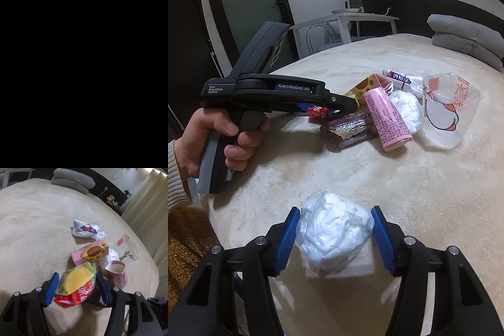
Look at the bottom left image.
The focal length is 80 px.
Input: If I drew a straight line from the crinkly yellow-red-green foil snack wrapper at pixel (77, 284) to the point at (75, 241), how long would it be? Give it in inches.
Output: 4.2 inches
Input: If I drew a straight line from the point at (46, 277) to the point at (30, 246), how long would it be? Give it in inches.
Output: 2.3 inches
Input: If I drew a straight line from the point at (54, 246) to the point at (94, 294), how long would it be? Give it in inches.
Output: 4.0 inches
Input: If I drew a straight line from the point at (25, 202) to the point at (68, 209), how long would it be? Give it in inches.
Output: 6.6 inches
